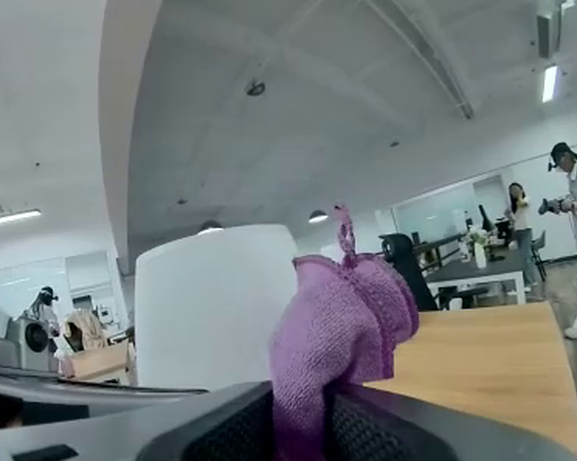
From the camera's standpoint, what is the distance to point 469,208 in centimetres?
500.4

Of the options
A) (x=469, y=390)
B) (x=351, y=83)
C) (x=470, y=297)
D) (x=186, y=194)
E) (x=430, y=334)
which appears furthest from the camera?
(x=186, y=194)

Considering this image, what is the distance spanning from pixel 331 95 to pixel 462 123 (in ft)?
11.325

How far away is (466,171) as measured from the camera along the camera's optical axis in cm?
464.0

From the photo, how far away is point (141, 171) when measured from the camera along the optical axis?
421.5cm

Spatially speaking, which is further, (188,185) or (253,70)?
(188,185)

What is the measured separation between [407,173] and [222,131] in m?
4.551

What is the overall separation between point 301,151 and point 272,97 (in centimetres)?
198.6

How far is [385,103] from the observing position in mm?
4006

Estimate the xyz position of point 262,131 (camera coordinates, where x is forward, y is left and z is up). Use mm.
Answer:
(4230, 471, 1834)

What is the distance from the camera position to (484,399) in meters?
0.292

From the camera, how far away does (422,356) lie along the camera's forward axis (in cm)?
56.0

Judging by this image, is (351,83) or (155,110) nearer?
(155,110)

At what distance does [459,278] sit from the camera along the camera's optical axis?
1.519m

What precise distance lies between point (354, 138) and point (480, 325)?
5.267m

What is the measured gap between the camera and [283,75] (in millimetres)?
3030

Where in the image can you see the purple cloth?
(334, 339)

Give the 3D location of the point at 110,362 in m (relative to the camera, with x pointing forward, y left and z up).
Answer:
(1.189, 1.206, -0.829)
